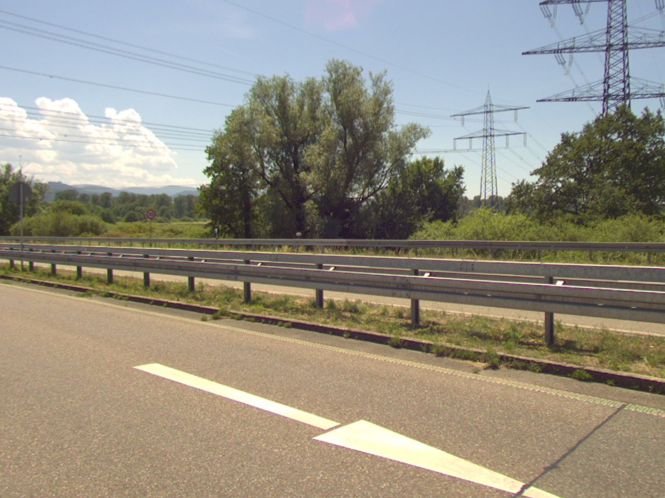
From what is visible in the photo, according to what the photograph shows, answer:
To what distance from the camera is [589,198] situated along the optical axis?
39.7m

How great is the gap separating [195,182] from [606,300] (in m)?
48.4

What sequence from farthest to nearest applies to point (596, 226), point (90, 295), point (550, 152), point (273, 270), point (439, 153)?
point (439, 153) > point (550, 152) > point (596, 226) > point (90, 295) > point (273, 270)

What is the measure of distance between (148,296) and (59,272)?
6.25 metres

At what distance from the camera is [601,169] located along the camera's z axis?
44.1 meters

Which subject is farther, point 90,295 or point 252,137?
point 252,137

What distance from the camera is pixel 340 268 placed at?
831cm

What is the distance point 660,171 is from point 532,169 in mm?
9795

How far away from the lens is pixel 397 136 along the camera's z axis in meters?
46.0

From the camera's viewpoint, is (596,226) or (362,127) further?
(362,127)

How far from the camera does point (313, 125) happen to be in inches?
1706

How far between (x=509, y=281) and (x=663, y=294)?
64.9 inches

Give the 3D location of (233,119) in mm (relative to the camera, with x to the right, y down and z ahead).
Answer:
(-7494, -9570, 41666)

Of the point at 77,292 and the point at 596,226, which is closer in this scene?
the point at 77,292

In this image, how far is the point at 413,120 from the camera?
44270 mm

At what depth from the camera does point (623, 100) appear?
134 feet

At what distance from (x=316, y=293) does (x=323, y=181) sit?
99.8 ft

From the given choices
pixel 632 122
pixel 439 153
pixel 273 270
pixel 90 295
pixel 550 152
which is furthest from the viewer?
pixel 439 153

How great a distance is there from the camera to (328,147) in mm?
40793

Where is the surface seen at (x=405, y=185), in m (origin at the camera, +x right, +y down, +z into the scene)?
(7.41, -6.27, 55.08)

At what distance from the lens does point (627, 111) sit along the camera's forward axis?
40.9 meters

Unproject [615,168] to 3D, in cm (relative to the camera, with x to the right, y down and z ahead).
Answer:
(2209, -610, 4121)

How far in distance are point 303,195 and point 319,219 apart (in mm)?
7486
